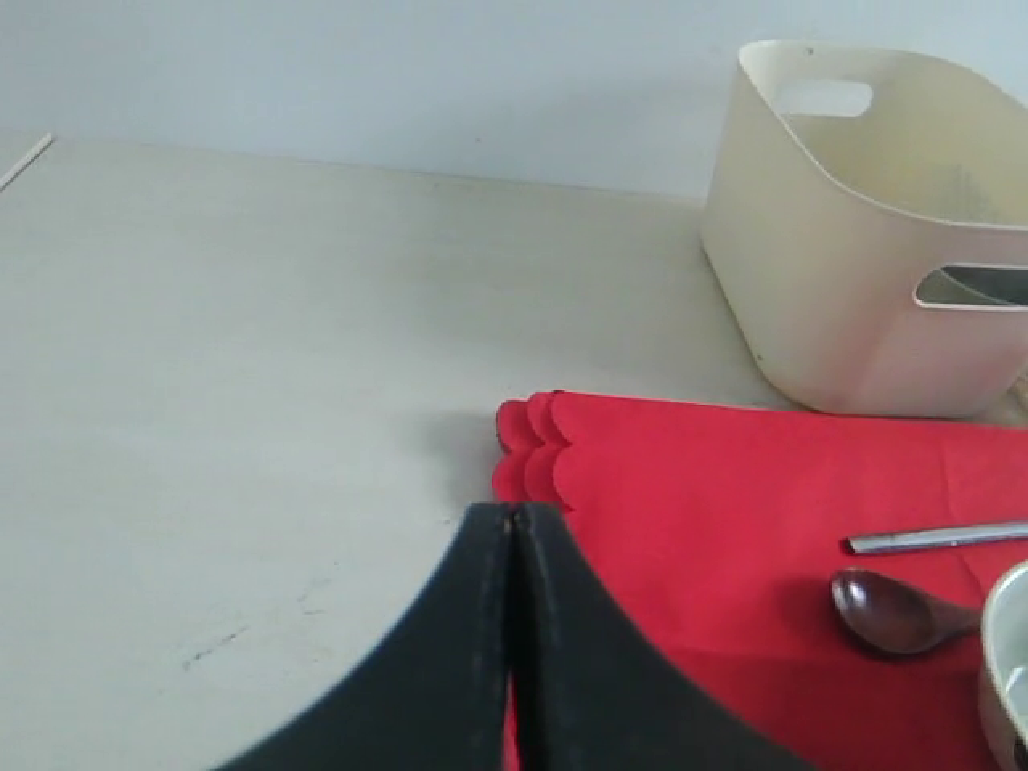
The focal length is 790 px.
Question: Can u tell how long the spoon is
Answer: 5.7 centimetres

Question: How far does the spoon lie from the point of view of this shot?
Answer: 36.5 centimetres

